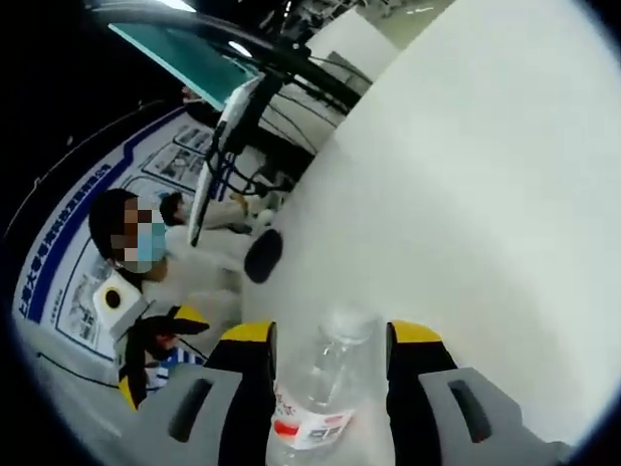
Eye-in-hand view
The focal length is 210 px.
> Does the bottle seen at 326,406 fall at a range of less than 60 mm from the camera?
No.
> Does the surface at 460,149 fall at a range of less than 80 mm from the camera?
No.
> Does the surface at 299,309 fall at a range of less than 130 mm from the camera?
No.
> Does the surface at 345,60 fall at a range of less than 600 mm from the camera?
No.
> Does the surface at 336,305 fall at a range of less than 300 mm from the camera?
Yes.
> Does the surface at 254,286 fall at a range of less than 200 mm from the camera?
No.
